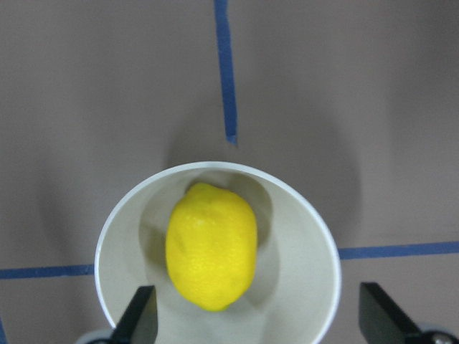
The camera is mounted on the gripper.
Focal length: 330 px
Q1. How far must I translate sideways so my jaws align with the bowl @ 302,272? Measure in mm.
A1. 39 mm to the right.

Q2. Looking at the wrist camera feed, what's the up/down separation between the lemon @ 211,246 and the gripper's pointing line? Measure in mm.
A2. 6 mm up.

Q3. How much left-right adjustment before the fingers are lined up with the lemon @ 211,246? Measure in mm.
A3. 24 mm to the left.

